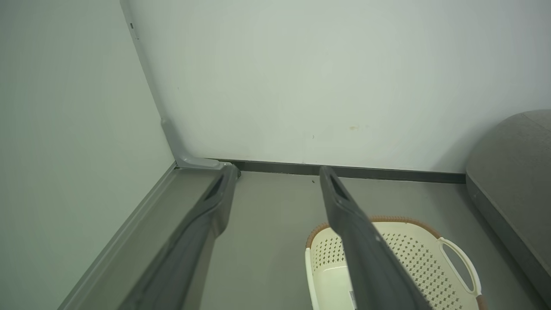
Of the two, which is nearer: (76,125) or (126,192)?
(76,125)

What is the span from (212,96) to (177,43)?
17.1 centimetres

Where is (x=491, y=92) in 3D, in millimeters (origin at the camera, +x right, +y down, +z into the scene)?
(609, -204, 559)

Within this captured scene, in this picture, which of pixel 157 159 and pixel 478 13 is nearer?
pixel 478 13

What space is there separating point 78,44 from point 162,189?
0.481 meters

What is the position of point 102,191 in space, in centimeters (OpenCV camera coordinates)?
(-44.0, 6.9, 50.8)

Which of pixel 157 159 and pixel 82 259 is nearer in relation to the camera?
pixel 82 259

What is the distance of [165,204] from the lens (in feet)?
2.354

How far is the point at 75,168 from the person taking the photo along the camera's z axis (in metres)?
0.438

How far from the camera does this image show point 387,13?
19.25 inches

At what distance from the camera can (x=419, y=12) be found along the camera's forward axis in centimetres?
47.8

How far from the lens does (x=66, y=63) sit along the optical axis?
39.9cm

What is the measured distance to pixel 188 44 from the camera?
1.916 ft

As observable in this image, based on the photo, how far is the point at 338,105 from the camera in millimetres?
646

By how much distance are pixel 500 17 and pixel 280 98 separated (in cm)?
58.0

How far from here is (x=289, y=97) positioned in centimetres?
64.8

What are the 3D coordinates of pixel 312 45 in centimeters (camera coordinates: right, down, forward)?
(9.5, -31.7, 55.3)

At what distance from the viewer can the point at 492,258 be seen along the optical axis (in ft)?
1.789

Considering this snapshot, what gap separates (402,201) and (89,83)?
0.948 meters

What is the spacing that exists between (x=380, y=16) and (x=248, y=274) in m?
0.726

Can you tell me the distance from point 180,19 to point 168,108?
286mm
